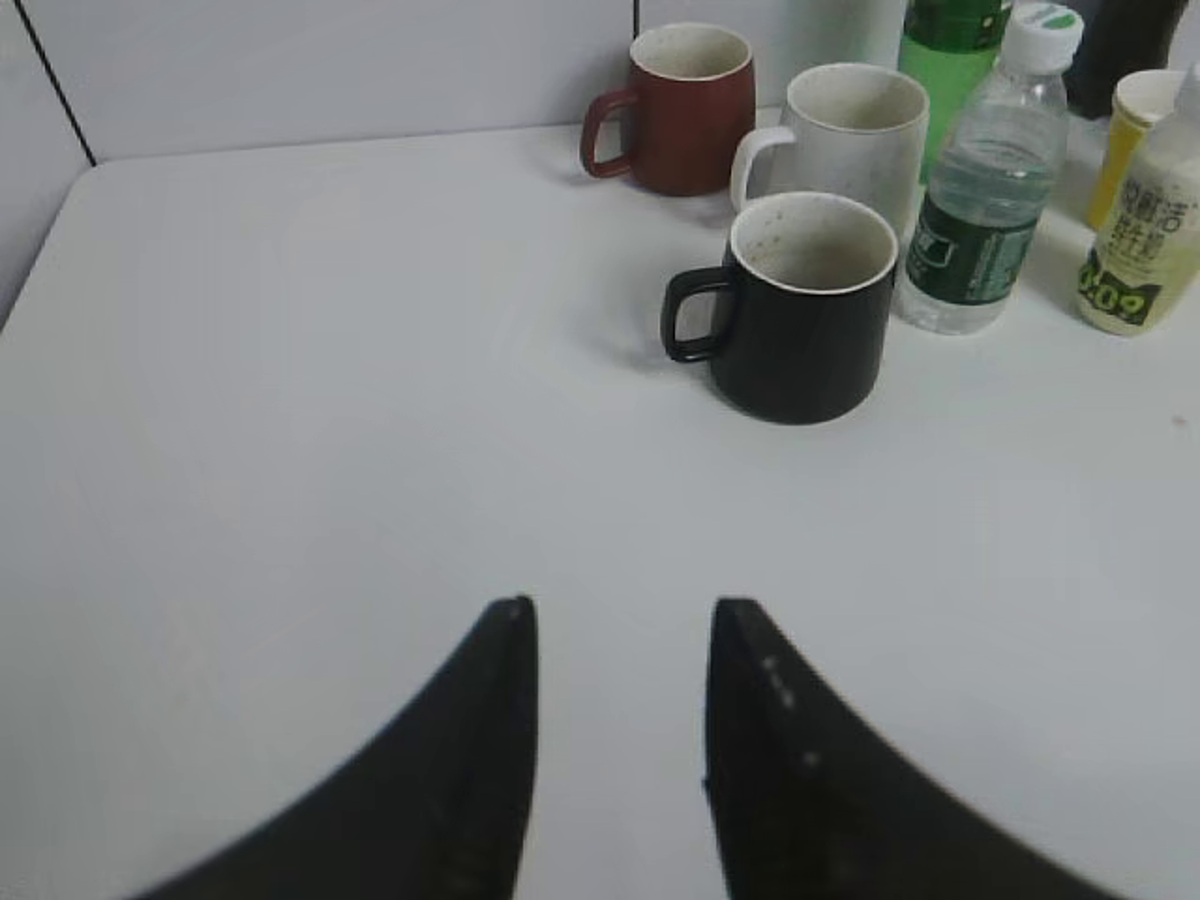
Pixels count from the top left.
(1) If this photo were printed on thin paper and viewed from the back against a light, which side would the cup seen at [790, 347] be on, right or left?
Solution: Left.
(2) To push the cup seen at [790, 347] toward the handle seen at [606, 104], which side of the cup seen at [790, 347] does my hand go on, left or right, from the camera's view?
Solution: Right.
